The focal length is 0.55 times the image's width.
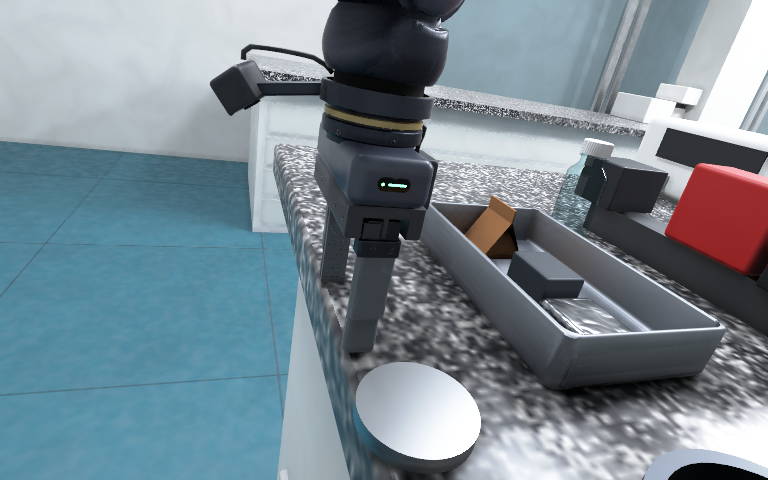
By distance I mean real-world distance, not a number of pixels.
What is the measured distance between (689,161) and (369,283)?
34.28 inches

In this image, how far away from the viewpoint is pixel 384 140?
24.8cm

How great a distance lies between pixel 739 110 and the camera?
3.98 meters

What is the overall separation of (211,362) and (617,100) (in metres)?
4.21

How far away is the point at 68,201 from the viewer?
250.5 cm

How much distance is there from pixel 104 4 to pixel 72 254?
6.894ft

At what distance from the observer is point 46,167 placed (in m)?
2.92

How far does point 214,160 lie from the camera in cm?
371.3

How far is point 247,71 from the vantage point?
0.838 feet

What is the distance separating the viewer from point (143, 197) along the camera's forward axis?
2742 mm

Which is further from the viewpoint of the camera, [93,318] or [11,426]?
[93,318]

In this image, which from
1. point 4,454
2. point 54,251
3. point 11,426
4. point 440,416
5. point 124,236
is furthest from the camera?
point 124,236

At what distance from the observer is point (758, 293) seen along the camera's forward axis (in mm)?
422

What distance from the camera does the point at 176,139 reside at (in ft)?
11.75

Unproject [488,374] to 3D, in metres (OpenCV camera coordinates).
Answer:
(0.070, 0.090, 0.290)

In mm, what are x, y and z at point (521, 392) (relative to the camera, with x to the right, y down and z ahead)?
(89, 98, 280)

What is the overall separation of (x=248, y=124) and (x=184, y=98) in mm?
518

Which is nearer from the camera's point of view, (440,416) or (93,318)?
(440,416)

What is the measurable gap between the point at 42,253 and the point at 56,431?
111.9 centimetres

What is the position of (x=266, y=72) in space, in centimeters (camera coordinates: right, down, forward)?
(-58.9, -83.9, 217.0)

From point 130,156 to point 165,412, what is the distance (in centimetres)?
276.8

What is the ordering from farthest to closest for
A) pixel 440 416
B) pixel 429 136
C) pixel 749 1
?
1. pixel 749 1
2. pixel 429 136
3. pixel 440 416

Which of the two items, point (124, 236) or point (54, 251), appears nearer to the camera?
point (54, 251)
